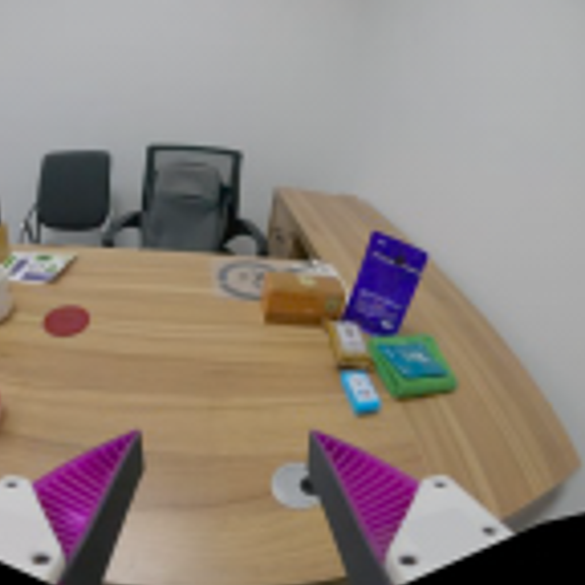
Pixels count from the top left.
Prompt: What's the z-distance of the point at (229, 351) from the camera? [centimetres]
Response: 58.0

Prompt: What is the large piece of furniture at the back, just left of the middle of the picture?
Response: It is a dark office chair with armrests.

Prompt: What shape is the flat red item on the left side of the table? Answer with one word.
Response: Round

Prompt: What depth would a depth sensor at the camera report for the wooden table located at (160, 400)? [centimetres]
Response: 45.5

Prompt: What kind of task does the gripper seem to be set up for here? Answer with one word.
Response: Grasping

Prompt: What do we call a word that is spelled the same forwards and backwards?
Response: A word that reads the same both ways is called a palindrome.

